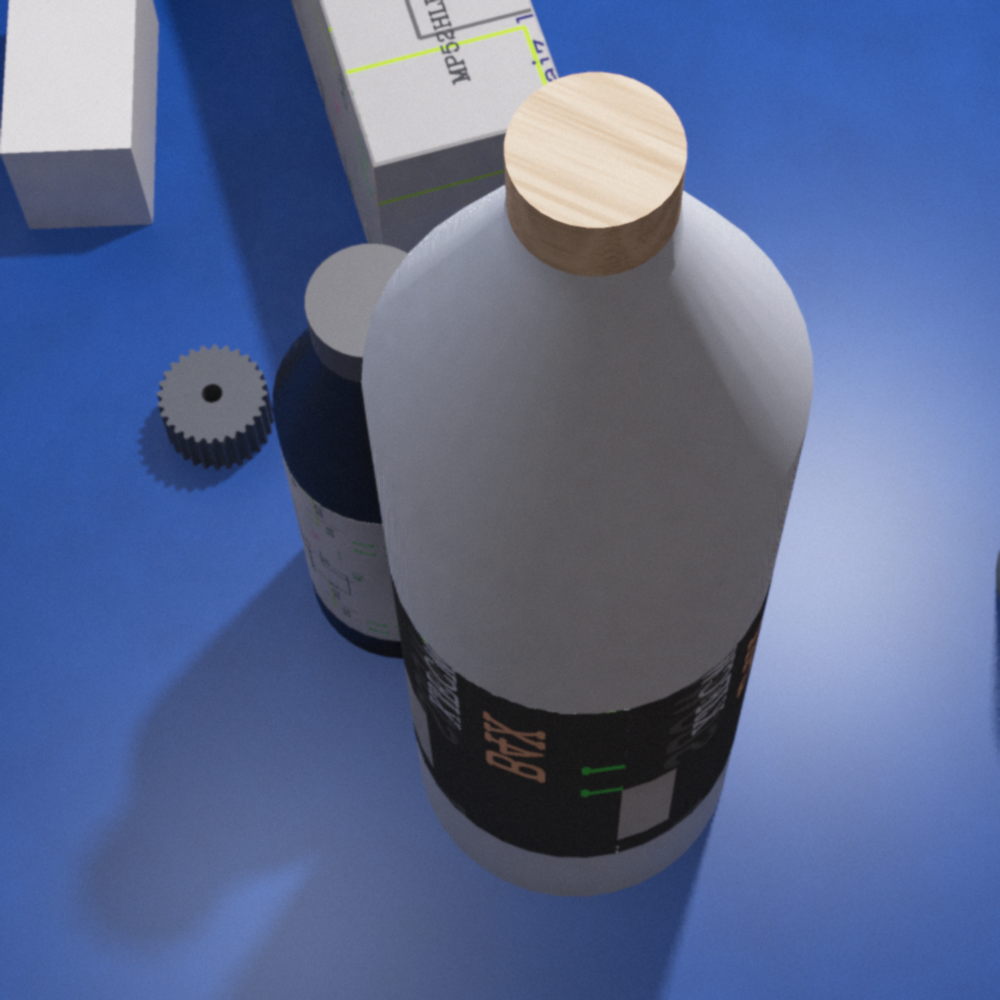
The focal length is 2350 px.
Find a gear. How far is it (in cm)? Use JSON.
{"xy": [215, 407], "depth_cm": 69.4}
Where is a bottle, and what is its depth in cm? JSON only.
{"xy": [583, 490], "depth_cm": 42.7}
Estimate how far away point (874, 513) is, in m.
0.697
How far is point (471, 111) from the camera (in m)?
0.653
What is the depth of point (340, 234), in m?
0.740
